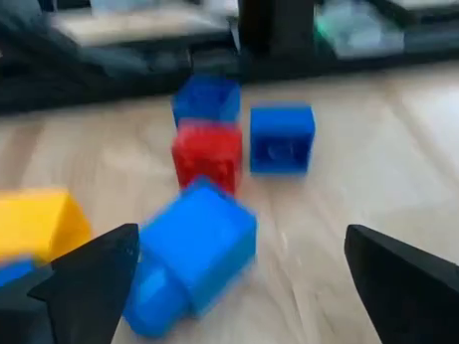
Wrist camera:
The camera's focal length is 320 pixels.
To push the small yellow plastic single-stud block seen at [29, 223] away from the blue block seen at [197, 240], should I put my hand on the right or left side of the small yellow plastic single-stud block seen at [29, 223], as seen from the camera?
right
Moving straight at a fixed speed, which of the blue brick seen at [206, 99] or the blue block seen at [197, 240] would take the camera more seconds to touch?
the blue brick
Cropping steadily from the left border, which object starts losing pixels first: the small yellow plastic single-stud block seen at [29, 223] or the blue block seen at [197, 240]?
the small yellow plastic single-stud block
If the blue brick seen at [206, 99] and the small yellow plastic single-stud block seen at [29, 223] swapped places, would the blue brick seen at [206, 99] look smaller to the camera afterward?
no
